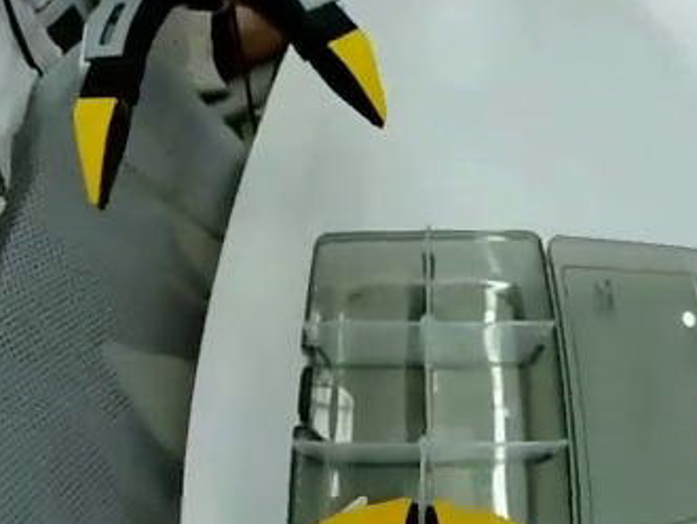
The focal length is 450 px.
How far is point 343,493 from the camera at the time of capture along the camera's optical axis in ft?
0.669

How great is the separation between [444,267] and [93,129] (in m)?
0.192

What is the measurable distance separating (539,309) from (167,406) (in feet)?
0.748

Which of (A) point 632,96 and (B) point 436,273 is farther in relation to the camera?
(A) point 632,96

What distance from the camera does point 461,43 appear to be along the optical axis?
400mm

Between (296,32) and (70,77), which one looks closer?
(296,32)

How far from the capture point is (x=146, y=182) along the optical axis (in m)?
0.286

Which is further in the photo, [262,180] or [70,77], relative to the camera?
[262,180]

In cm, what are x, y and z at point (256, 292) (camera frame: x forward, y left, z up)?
(27.9, 5.8, -1.9)

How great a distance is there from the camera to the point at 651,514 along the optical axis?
146 millimetres

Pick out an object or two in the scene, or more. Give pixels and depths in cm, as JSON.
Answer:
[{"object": "white table", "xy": [632, 64], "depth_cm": 36.0}]

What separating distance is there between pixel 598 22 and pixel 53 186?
55.3cm

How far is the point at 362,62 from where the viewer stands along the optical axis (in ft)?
0.653

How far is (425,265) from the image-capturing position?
0.795ft

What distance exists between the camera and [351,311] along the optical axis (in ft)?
0.846

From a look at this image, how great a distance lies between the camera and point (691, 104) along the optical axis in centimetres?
32.0

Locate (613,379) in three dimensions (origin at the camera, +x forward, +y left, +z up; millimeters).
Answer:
(184, -128, -56)

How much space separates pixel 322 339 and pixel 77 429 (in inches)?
5.97
